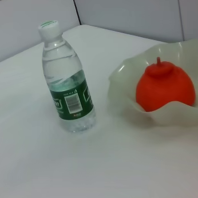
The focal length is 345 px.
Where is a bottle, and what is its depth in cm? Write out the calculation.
Location: (68, 87)
Edges: (46, 22), (83, 130)
Apparent size = sqrt((83 - 46)^2 + (130 - 22)^2) = 114 px
Physical size: about 17.9 cm
Distance from the camera = focal length * physical size / apparent size = 345 * 17.9 / 114 = 54.2 cm
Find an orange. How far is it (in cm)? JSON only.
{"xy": [166, 88], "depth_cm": 51.0}
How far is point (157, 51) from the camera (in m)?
0.61
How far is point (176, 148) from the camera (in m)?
0.46
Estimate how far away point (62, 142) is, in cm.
54.9
